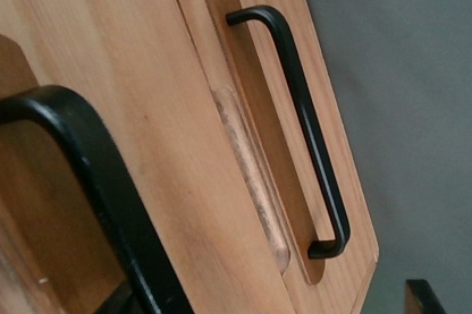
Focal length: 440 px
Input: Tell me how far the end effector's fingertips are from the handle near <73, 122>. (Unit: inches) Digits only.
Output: 3.4
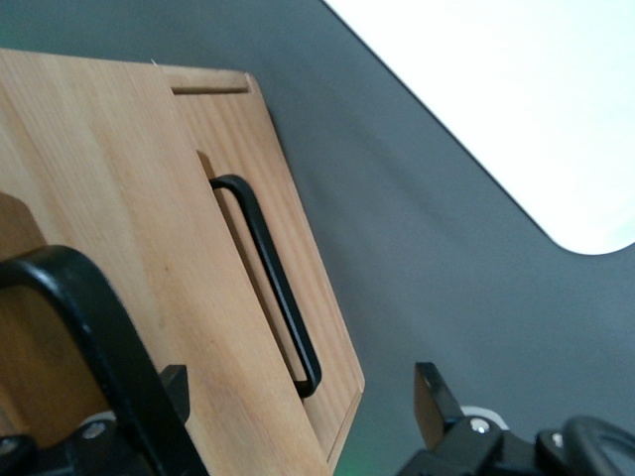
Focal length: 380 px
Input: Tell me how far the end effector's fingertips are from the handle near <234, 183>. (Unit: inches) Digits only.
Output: 5.0
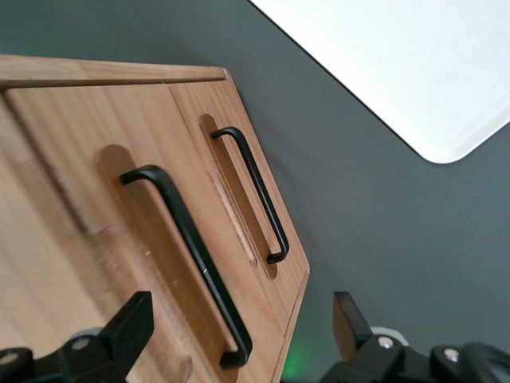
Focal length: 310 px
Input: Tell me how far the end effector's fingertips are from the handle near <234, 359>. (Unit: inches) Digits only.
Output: 4.6
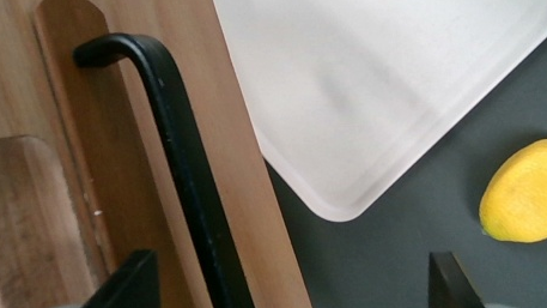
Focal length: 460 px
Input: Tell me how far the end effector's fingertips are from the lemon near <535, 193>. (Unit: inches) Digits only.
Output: 8.8
